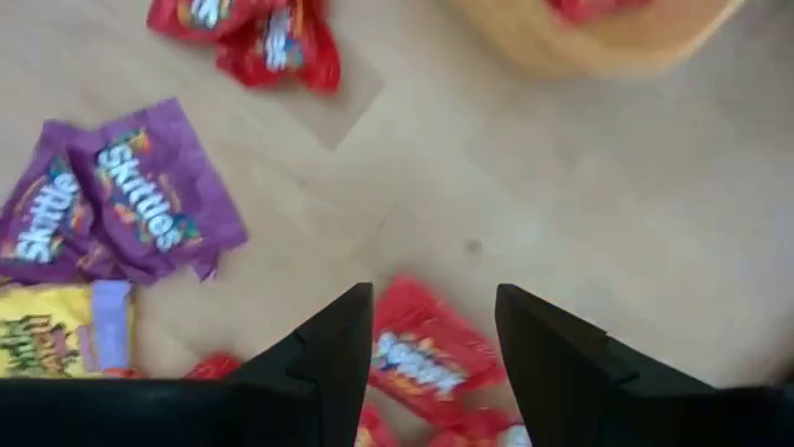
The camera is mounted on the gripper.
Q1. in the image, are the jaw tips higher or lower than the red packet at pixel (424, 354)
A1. higher

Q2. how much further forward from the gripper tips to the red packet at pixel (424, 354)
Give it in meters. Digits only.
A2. 0.082

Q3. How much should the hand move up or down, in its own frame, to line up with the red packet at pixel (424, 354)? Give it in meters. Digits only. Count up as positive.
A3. -0.085

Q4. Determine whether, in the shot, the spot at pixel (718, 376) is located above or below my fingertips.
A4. below

